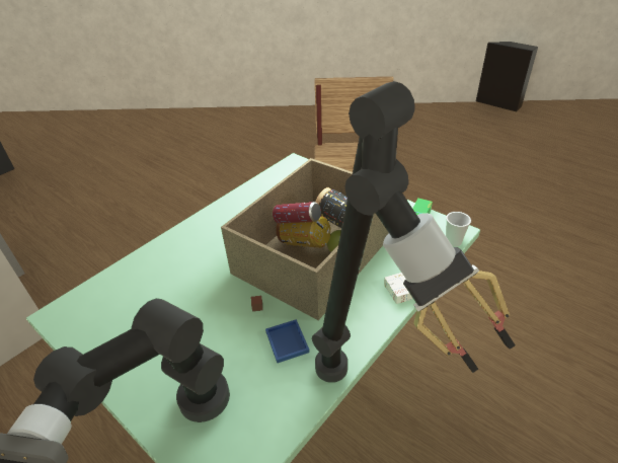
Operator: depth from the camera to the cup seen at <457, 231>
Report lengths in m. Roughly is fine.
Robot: 1.3 metres
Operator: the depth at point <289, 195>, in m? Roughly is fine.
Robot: 1.4 metres
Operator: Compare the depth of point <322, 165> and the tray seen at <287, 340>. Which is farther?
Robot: point <322, 165>
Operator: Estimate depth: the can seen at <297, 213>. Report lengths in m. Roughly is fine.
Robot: 1.2 metres
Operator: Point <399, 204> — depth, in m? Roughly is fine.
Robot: 0.6 metres
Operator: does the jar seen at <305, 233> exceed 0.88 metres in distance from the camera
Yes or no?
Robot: yes
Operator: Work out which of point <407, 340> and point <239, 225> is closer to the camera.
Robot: point <239, 225>
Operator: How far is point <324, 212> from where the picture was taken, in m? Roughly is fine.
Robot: 1.3 metres
